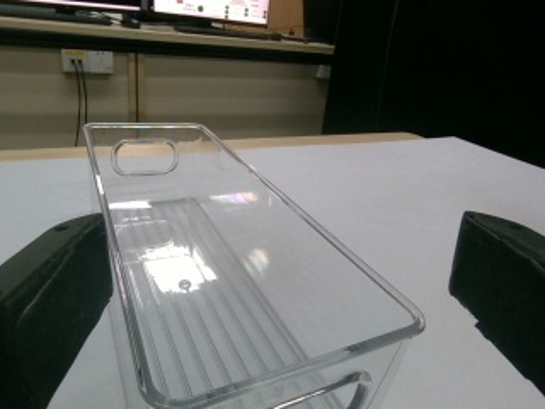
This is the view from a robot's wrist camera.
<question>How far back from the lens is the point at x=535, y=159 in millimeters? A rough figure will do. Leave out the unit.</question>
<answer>1286</answer>
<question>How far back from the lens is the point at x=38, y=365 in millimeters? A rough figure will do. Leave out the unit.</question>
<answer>61</answer>
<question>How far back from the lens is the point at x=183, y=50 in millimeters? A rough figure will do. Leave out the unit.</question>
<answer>1186</answer>
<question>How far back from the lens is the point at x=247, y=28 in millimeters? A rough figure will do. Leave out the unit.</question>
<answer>1914</answer>
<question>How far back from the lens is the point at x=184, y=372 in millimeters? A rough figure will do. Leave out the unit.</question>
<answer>190</answer>
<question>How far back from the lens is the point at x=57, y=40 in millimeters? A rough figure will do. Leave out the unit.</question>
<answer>1095</answer>
